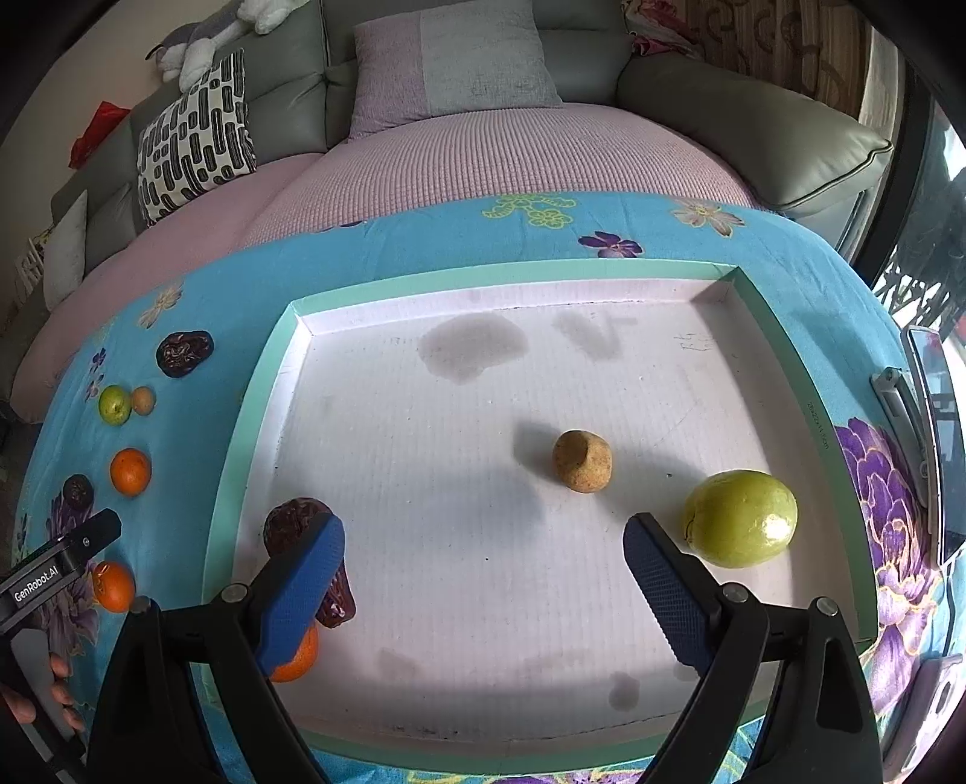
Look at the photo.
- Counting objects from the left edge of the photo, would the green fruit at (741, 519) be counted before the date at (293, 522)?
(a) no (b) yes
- a
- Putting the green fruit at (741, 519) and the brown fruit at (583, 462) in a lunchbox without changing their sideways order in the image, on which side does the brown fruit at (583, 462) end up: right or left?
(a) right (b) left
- b
